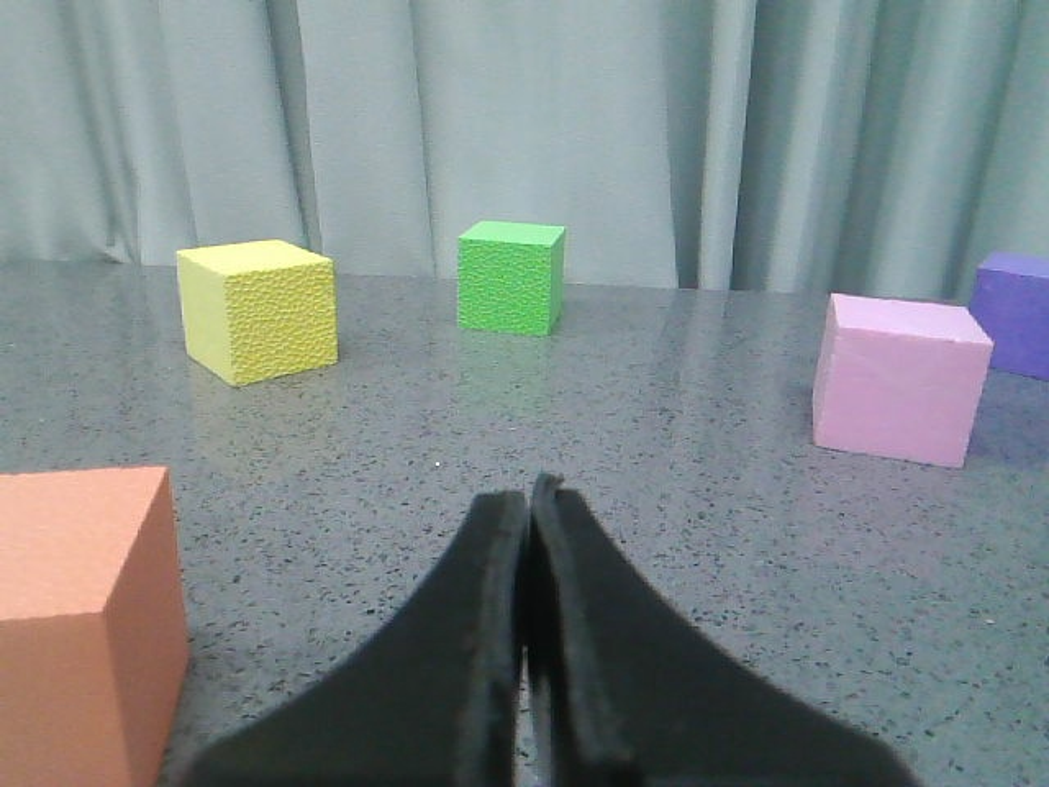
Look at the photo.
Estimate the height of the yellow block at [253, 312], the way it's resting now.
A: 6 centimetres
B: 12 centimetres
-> A
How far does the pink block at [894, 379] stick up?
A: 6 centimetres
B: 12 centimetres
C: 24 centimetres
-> A
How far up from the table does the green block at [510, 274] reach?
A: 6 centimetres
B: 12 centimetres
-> A
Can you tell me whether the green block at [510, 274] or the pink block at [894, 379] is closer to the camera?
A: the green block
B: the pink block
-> B
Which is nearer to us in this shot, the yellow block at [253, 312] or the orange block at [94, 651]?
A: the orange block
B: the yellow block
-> A
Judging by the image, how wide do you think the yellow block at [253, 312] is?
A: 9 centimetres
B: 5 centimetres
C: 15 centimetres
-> A
